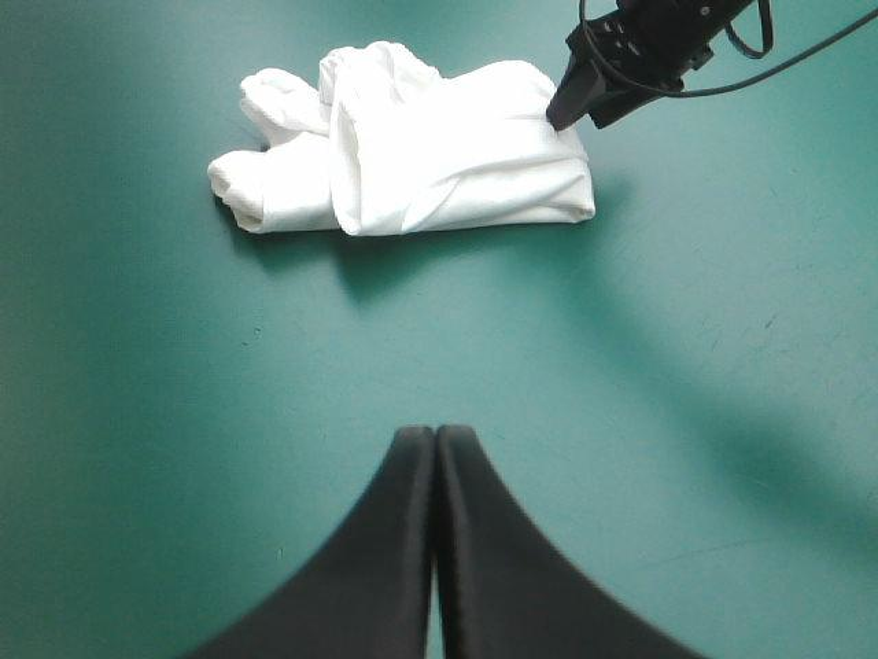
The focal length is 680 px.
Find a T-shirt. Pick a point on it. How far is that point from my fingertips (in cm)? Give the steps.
Where the fingertips would meet: pixel (442, 474), depth ≈ 12.0 cm
T-shirt: pixel (412, 170), depth ≈ 47.6 cm
Ahead = object depth - fingertip depth = 47.6 - 12.0 = 35.6 cm
Right of the fingertips ≈ -1.6 cm
Down from the fingertips ≈ -11.9 cm
Straight-line distance = √(ahead² + right² + down²) = √(35.6² + (-1.6)² + (-11.9)²) = 37.6 cm
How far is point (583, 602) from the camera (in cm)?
6.8
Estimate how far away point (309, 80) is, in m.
0.604
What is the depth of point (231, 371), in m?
0.445
